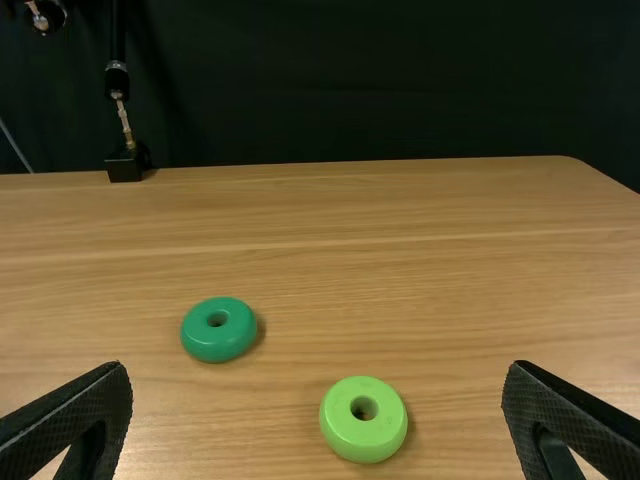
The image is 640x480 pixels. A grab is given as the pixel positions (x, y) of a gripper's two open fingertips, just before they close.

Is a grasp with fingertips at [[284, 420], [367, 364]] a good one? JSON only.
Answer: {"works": false, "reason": "slips"}

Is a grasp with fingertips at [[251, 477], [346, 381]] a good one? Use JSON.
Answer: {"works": false, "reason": "slips"}

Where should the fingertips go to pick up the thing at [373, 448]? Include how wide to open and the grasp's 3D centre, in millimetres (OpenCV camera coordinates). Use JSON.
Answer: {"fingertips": [[303, 416], [423, 436]], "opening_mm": 75, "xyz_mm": [30, 115, 240]}

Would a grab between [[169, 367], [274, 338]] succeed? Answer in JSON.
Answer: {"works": false, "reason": "slips"}

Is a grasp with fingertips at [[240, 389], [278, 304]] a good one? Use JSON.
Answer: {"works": false, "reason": "slips"}

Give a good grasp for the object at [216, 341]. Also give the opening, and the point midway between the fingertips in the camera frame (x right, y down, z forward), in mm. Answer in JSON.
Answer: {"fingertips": [[168, 348], [269, 323]], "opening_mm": 79, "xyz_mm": [-73, 74, 305]}

